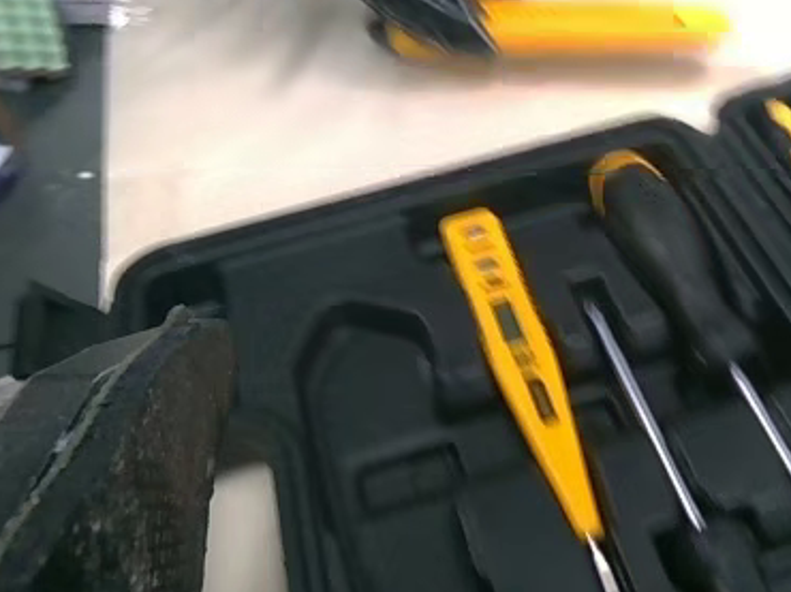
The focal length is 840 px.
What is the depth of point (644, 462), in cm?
20.3
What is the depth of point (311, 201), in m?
0.291
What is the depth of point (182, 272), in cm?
25.4
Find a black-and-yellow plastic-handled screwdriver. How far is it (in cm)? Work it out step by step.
Location: (522, 362)
Endpoints: (516, 419), (567, 398)
Apparent span = sqrt((567 - 516)**2 + (419 - 398)**2) = 55 px
True span ~ 1.5 cm
Distance from the camera = focal length * true span / apparent span = 840 * 1.5 / 55 = 22.9 cm
